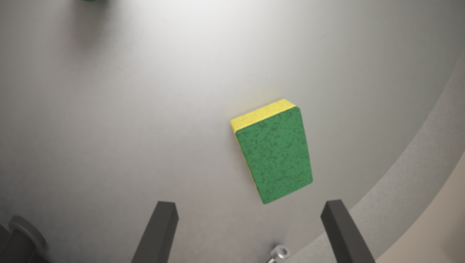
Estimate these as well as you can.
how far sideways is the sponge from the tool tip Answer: Just about 27 millimeters to the right.
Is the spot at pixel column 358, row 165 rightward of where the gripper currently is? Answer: yes
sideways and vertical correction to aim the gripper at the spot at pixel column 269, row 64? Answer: 23 millimeters to the right and 62 millimeters up in the end effector's frame.
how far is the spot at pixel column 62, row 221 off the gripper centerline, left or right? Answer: Roughly 274 millimeters to the left for the spot at pixel column 62, row 221.
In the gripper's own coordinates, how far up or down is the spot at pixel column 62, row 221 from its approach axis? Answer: 132 millimeters down in the tool frame.
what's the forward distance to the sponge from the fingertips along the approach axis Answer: About 84 millimeters, forward only.
